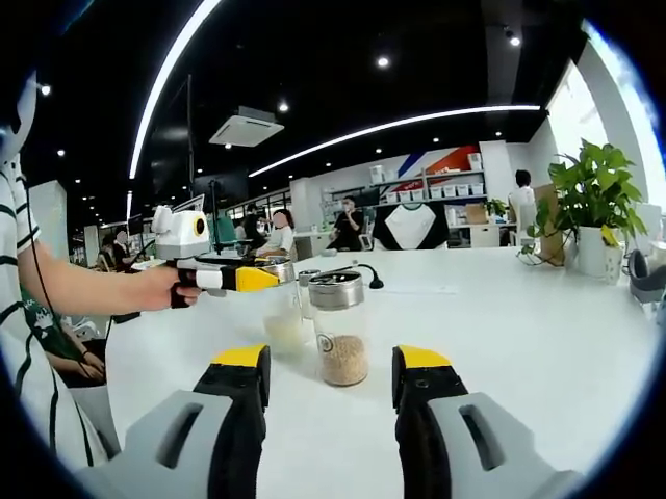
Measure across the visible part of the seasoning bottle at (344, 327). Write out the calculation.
Real span ≈ 4.8 cm
Edges: (315, 332), (364, 325)
Span in the image = √((364 - 315)² + (332 - 325)²) = 49 px
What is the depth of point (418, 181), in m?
4.739
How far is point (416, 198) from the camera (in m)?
4.772
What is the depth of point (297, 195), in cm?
567.1
